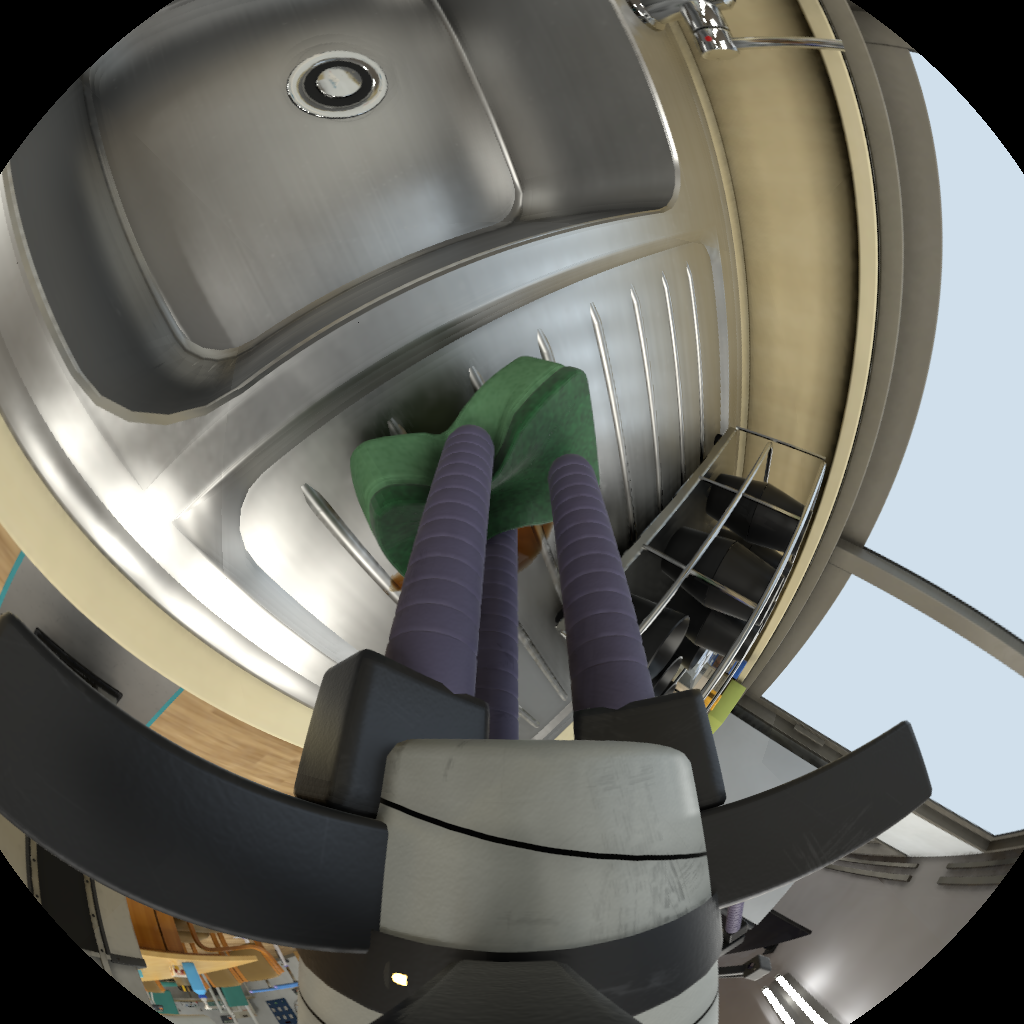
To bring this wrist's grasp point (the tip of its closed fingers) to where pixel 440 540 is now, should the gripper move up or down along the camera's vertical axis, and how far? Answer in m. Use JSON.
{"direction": "down", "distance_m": 0.020}

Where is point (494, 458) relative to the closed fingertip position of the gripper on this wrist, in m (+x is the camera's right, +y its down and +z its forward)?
(-0.006, -0.004, -0.013)

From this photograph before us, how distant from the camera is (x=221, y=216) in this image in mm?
146

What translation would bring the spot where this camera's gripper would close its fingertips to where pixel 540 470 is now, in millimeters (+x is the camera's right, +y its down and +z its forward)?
(11, -2, 2)

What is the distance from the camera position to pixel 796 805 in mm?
32

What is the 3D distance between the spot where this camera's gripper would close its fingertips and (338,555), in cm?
8.6

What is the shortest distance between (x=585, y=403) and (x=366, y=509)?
3.59 inches

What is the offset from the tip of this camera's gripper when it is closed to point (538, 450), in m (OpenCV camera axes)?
(0.010, -0.009, -0.005)

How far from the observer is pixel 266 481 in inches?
4.76

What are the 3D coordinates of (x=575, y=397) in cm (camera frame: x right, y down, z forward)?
(2.4, -4.3, 13.4)

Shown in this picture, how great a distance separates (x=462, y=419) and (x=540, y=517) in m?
0.048

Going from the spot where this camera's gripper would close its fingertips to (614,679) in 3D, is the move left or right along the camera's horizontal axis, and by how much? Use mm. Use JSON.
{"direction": "right", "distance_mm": 19}

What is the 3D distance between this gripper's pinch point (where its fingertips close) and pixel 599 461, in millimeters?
125

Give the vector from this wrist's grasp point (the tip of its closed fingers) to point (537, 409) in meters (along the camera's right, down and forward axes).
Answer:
(0.008, -0.021, -0.018)

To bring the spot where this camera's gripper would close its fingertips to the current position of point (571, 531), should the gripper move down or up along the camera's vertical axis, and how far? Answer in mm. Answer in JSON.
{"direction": "down", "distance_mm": 19}

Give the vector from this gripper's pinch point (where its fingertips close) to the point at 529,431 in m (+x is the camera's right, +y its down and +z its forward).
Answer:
(0.006, -0.013, -0.016)

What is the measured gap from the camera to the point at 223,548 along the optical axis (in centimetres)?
11.3

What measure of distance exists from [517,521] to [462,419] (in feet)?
0.140

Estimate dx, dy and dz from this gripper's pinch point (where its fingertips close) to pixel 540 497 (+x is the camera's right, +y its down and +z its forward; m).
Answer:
(0.011, 0.008, 0.003)

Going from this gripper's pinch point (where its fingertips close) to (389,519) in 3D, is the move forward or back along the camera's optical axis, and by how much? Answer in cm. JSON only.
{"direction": "back", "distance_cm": 3.4}
